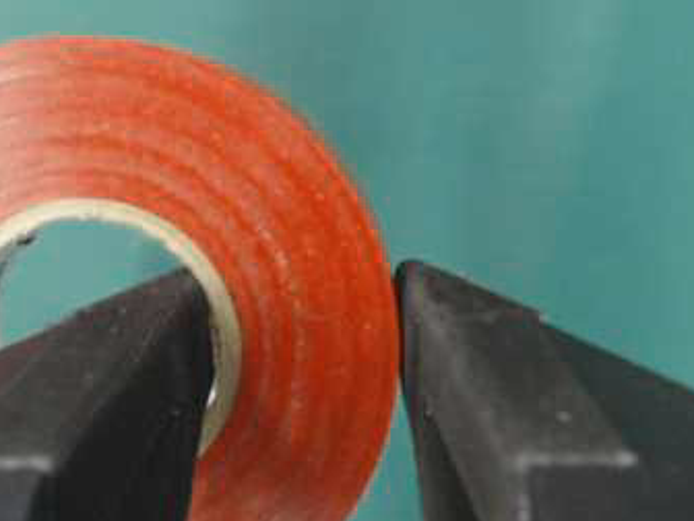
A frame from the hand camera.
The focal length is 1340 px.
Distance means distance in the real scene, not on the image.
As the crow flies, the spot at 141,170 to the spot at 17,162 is 13 mm.
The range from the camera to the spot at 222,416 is 146 mm.
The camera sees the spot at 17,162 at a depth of 138 mm.
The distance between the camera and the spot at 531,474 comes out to 87 mm.
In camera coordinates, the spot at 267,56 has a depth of 230 mm.
